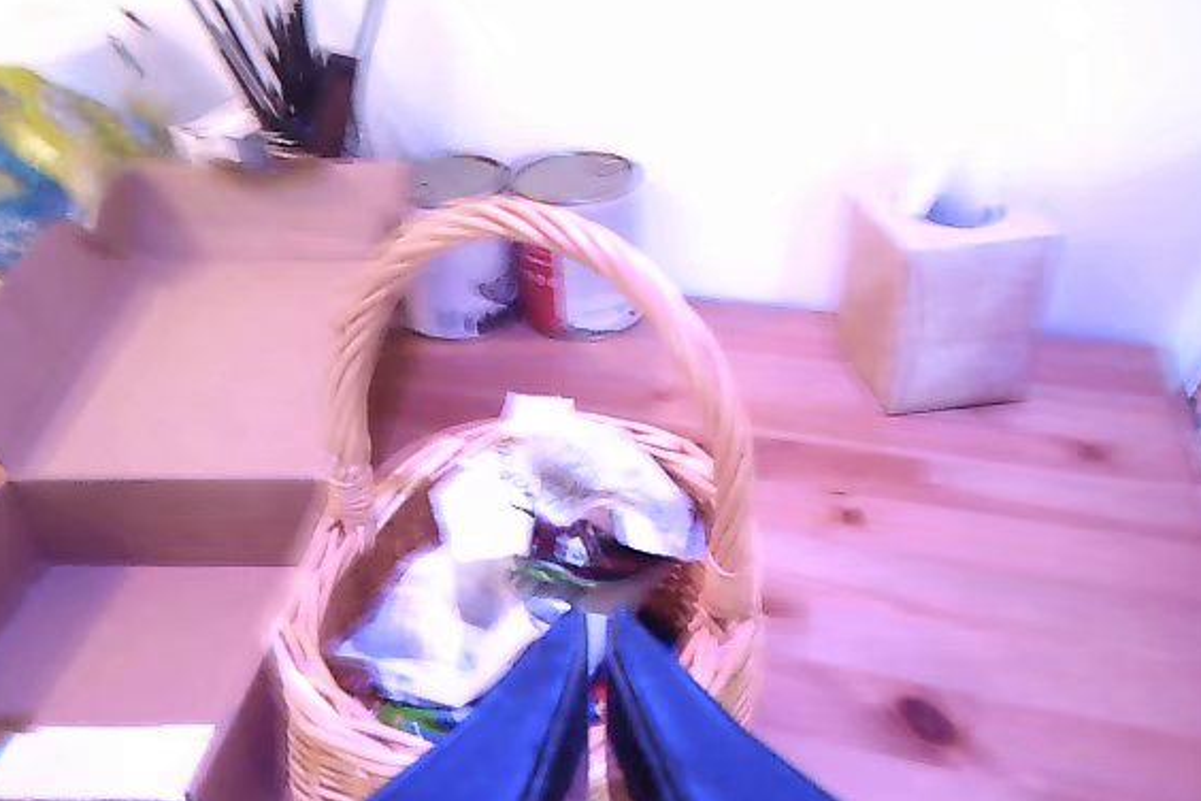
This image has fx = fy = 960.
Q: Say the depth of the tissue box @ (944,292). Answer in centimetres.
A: Close to 61.5 centimetres.
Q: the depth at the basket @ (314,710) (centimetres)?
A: Depth: 32.9 centimetres.
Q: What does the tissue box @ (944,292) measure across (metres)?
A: Something like 0.140 metres.
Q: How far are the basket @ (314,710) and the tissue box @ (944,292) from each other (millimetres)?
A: Looks like 469 millimetres.
